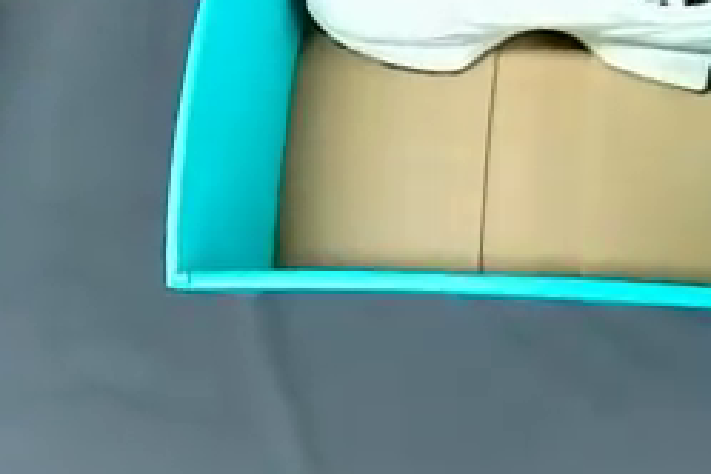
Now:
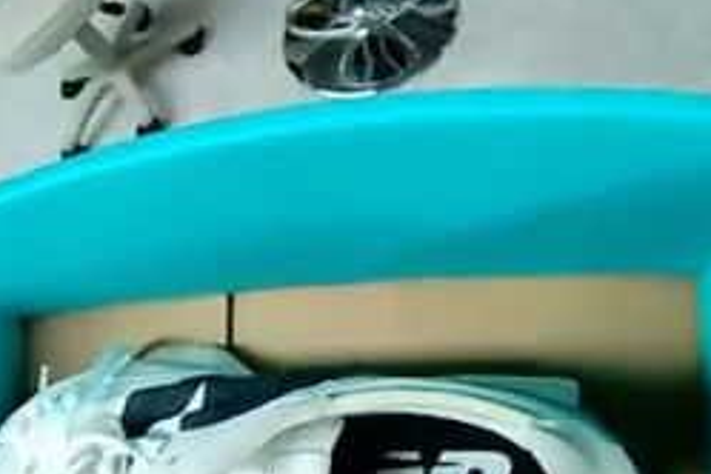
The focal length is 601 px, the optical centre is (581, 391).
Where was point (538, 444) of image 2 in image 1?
out of view
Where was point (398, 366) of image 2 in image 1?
out of view
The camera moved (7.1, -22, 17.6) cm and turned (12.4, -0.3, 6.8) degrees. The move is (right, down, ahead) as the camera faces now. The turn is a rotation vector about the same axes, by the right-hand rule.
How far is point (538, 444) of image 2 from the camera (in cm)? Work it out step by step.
In image 1: out of view, so can't triangulate
Estimated depth ≈ 15.1 cm
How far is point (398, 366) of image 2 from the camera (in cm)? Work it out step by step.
In image 1: out of view, so can't triangulate
Estimated depth ≈ 24.1 cm
